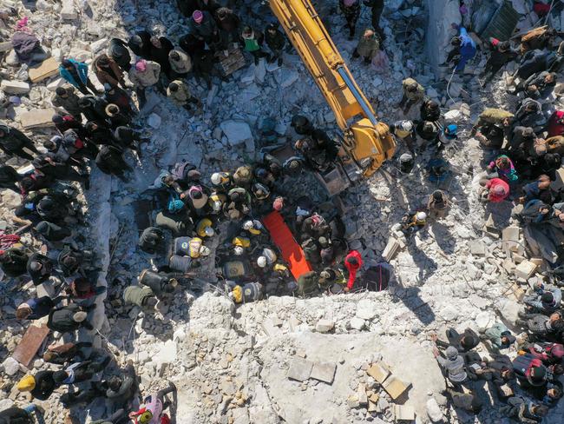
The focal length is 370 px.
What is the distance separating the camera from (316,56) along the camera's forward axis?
348 inches

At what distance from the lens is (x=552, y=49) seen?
10945 millimetres

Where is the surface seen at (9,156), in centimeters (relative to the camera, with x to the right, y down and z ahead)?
(-740, -149, 1001)

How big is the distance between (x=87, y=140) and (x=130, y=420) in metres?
6.79

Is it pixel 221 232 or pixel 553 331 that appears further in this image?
pixel 221 232

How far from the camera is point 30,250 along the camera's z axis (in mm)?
9391

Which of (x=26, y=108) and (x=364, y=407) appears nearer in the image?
(x=364, y=407)

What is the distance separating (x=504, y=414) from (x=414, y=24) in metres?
10.9

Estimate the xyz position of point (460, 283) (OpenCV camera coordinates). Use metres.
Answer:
(4.55, 1.82, 9.41)

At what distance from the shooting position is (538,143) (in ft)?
29.8

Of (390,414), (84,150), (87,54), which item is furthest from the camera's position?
(87,54)

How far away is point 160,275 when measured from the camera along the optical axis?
8.81 meters

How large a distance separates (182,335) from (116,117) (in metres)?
5.48

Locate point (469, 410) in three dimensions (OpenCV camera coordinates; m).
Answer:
(3.94, 4.16, 7.73)

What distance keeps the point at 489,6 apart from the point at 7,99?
47.0 ft

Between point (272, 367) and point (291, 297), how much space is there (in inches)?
72.4

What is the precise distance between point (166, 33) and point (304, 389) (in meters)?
10.4

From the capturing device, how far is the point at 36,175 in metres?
8.99

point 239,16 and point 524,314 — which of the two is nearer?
point 524,314

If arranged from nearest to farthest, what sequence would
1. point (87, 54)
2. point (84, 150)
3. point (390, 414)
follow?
point (390, 414)
point (84, 150)
point (87, 54)

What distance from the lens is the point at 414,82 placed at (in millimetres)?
9430

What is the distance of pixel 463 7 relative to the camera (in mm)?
11078

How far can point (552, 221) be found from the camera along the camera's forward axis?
369 inches
